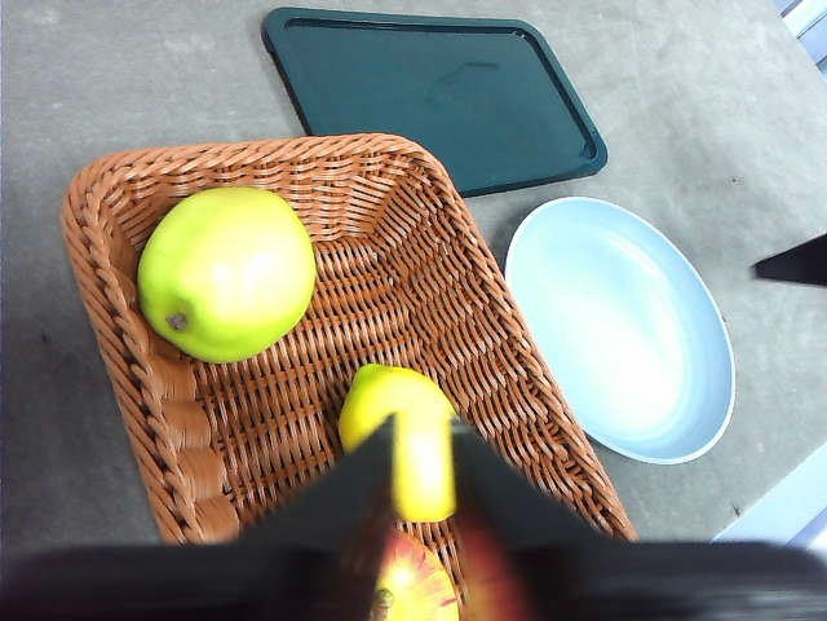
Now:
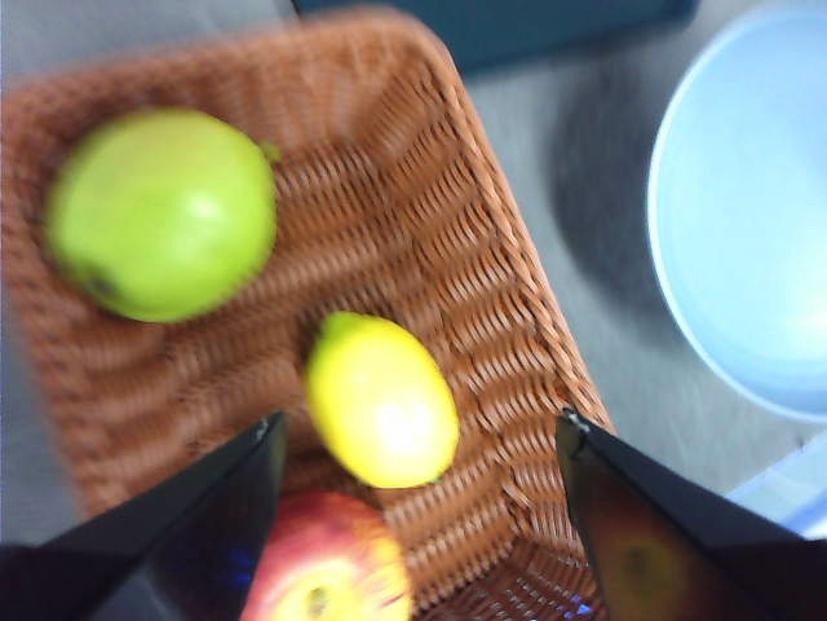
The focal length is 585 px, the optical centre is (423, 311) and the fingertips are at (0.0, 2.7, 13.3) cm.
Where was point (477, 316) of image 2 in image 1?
[474, 377]
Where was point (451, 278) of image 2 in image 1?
[449, 346]
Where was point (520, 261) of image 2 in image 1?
[513, 323]
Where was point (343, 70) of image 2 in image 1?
[360, 174]
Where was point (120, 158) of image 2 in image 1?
[204, 211]
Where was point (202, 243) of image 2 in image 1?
[268, 289]
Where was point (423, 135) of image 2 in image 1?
[422, 229]
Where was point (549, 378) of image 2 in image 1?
[545, 424]
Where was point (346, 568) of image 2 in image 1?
[407, 570]
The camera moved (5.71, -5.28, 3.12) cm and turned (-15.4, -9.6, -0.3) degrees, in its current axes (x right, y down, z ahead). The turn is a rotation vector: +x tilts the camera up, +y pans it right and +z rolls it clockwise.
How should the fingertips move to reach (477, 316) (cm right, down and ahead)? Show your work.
In image 1: (474, 377)
Lens distortion: small
Corrected for the turn = (474, 377) rotated by (15.4, 9.6, 0.3) degrees = (576, 219)
Shift in x = 576 - 477 = 99 px
Pixels from centre = 576 - 423 = 153 px
Depth = (focal length * move right - pixels from centre * move ahead) / shift = (585 * 5.71 - 153 * 3.12) / 99 = (3340.35 - 477.36) / 99 = 2862.99 / 99 = 28.9 cm
Right of the camera = (x - centre x) * depth / focal length = (477 - 423) * 28.9 / 585 = 2.7 cm
Down from the camera = (y - centre y) * depth / focal length = (316 - 311) * 28.9 / 585 = 0.2 cm
Offset = (right, down, depth) - fingertips = (2.7, 0.2, 28.9) - (0.0, 2.7, 13.3) = (2.7, -2.5, 15.6) cm
Between the fingers? no
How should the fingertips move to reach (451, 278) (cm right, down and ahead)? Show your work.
In image 1: (449, 346)
Lens distortion: small
Corrected for the turn = (449, 346) rotated by (15.4, 9.6, 0.3) degrees = (551, 186)
Shift in x = 551 - 451 = 100 px
Pixels from centre = 551 - 423 = 128 px
Depth = (focal length * move right - pixels from centre * move ahead) / shift = (585 * 5.71 - 128 * 3.12) / 100 = (3340.35 - 399.36) / 100 = 2940.99 / 100 = 29.4 cm
Right of the camera = (x - centre x) * depth / focal length = (451 - 423) * 29.4 / 585 = 1.4 cm
Down from the camera = (y - centre y) * depth / focal length = (278 - 311) * 29.4 / 585 = -1.7 cm
Offset = (right, down, depth) - fingertips = (1.4, -1.7, 29.4) - (0.0, 2.7, 13.3) = (1.4, -4.4, 16.1) cm
Between the fingers? no
